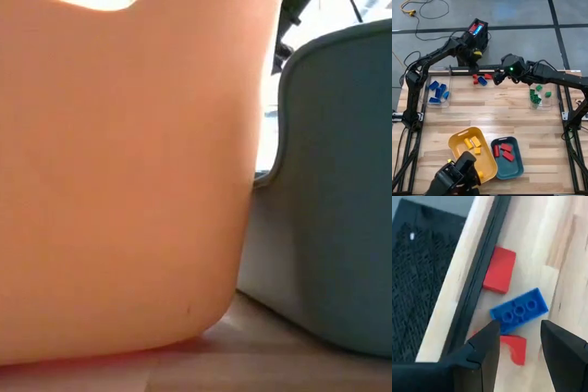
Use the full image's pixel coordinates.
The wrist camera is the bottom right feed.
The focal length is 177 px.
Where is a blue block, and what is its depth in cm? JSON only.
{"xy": [519, 309], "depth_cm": 20.9}
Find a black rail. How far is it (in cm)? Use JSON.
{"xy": [475, 277], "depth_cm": 20.9}
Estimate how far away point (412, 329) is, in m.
0.46
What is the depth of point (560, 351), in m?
0.08
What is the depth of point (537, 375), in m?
0.22
